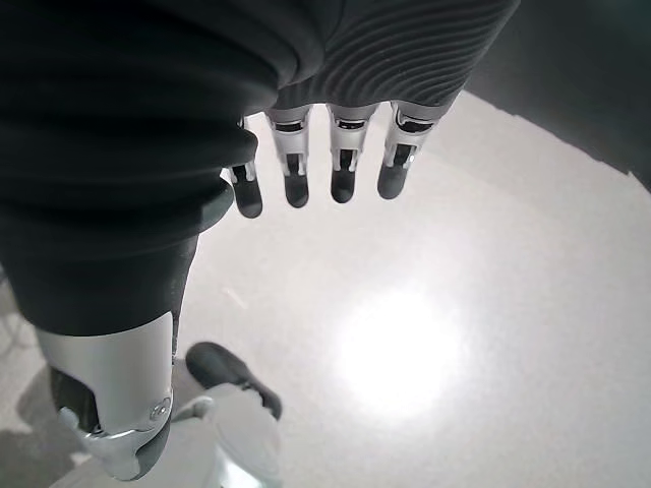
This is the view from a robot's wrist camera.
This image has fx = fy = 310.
**So how much further back is point 517,32 than point 21,427, then?**
20.3 cm

**Work out how far point 501,165 is from the camera's viewpoint.**
68.3 cm

**What distance is point 505,161 from the camera at?**
68.5 cm

**Please report the distance between the lens and point 370,463.**
56.2 cm

